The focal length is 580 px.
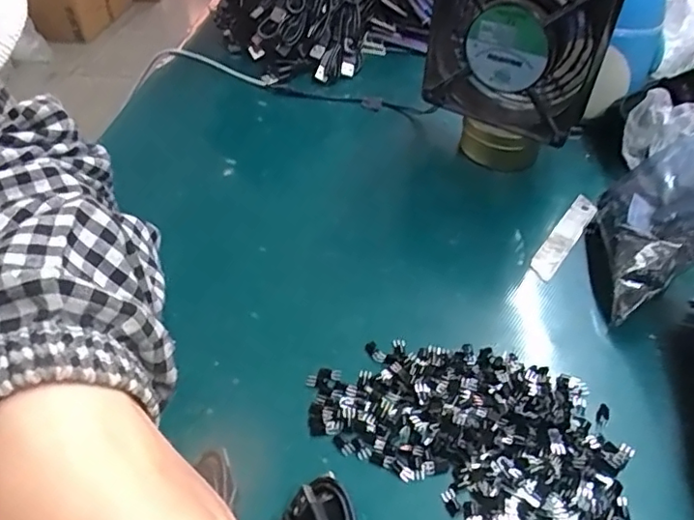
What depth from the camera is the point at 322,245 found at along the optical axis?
655 millimetres

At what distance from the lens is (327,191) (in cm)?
61.8

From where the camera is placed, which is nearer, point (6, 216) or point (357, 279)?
point (6, 216)

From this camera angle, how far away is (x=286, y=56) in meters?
0.546

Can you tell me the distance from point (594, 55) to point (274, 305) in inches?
18.19

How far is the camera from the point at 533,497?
0.272m

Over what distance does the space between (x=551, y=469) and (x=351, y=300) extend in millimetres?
391

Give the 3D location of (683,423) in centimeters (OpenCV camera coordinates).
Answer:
(17.3, 8.4, 29.7)

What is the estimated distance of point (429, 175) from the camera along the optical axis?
1.671 ft

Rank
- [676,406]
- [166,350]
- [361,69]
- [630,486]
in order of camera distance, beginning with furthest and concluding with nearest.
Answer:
[361,69]
[676,406]
[630,486]
[166,350]

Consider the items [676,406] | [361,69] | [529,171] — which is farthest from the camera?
[361,69]

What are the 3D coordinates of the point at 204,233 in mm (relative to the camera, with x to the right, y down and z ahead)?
(-177, -33, 717)

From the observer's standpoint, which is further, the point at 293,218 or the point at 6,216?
the point at 293,218

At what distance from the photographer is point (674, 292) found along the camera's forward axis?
1.124 feet

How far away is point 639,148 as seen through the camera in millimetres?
437

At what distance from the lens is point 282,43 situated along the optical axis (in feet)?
1.745

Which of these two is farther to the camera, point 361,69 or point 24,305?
point 361,69

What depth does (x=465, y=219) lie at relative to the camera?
1.621ft

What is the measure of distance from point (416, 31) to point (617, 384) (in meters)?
0.407

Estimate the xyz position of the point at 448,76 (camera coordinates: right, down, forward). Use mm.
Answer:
(78, -141, 444)

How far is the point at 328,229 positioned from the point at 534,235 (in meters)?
0.274

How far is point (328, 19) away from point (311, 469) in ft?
1.390

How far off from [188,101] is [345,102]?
203 mm
